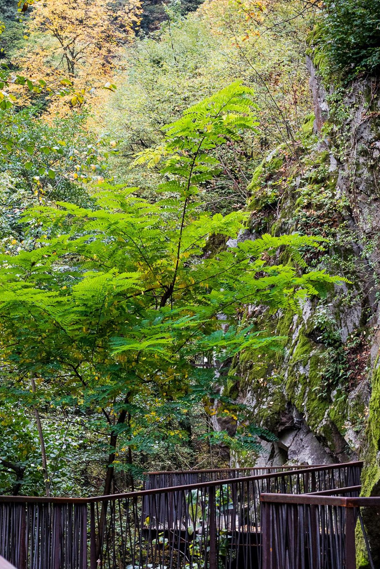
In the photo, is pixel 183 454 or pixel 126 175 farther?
pixel 126 175

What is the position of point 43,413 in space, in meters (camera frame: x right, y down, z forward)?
(-3.46, 3.06, 13.69)

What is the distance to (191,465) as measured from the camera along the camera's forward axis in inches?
700

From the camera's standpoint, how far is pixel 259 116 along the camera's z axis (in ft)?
61.7

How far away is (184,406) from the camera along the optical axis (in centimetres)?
694

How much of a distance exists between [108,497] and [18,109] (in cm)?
2097

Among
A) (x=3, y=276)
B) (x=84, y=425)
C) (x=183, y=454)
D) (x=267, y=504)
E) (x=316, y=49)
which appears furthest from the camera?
(x=183, y=454)

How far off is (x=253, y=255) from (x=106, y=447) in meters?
4.83

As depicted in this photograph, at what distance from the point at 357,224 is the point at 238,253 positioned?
5536mm

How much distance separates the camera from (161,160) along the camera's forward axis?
8.18m

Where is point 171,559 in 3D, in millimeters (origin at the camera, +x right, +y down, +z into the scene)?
(-221, 3309, 6916)

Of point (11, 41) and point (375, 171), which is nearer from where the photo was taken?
point (375, 171)

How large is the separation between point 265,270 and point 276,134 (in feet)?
41.1

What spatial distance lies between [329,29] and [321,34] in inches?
47.9

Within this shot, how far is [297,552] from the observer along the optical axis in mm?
3402

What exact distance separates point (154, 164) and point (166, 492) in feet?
12.5

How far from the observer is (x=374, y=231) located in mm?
11336

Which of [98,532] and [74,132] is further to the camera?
[74,132]

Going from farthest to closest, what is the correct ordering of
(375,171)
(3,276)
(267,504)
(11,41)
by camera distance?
(11,41) → (375,171) → (3,276) → (267,504)

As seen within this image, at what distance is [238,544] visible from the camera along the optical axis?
7.44 m

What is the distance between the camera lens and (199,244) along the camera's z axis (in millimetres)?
7318

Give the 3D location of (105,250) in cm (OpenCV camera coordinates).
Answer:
(-99, -40, 696)

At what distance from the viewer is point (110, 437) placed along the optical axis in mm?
8079
